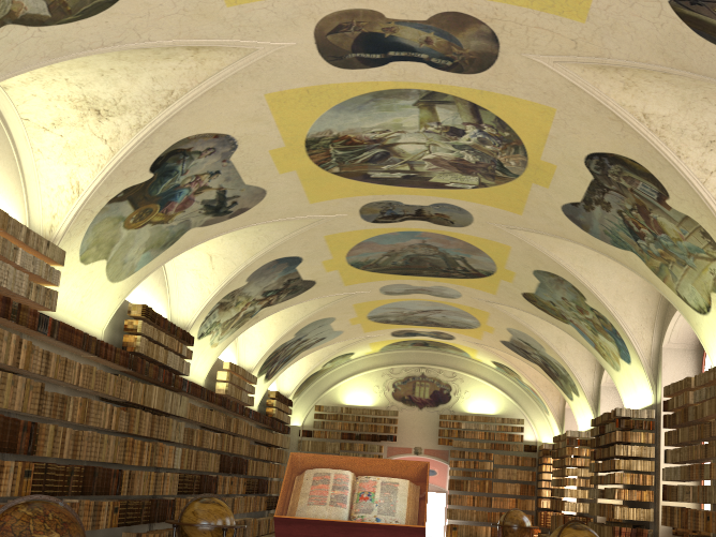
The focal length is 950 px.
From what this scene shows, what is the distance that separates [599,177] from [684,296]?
305 centimetres

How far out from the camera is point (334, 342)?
34.4 m

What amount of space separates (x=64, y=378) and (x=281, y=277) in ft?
31.6

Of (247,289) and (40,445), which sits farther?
(247,289)

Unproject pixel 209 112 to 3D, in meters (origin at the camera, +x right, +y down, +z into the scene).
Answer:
(-2.15, -2.27, 14.02)

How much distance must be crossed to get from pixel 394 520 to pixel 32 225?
9.00m

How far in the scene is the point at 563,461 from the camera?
29.1m

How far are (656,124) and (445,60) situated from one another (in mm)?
2994

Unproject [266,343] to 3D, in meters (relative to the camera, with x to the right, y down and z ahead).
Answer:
(-2.83, 2.33, 29.49)

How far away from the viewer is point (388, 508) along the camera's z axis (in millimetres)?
7839

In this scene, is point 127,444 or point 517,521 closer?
point 127,444

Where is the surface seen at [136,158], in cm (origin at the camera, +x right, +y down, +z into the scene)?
(-328, -163, 1432)

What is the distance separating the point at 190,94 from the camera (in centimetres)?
1336

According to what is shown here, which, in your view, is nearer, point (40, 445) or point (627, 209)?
point (40, 445)

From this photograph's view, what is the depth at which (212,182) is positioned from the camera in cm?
1648

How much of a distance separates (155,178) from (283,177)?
2.82 m

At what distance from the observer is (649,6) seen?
1024 cm

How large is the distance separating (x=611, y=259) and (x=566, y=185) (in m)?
4.33

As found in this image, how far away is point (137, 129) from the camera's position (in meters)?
13.8

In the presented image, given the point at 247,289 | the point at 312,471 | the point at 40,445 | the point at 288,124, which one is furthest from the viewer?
the point at 247,289

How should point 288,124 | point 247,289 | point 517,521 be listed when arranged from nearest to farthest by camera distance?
point 288,124, point 247,289, point 517,521

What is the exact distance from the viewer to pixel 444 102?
1440cm

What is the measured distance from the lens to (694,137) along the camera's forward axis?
12.8 m
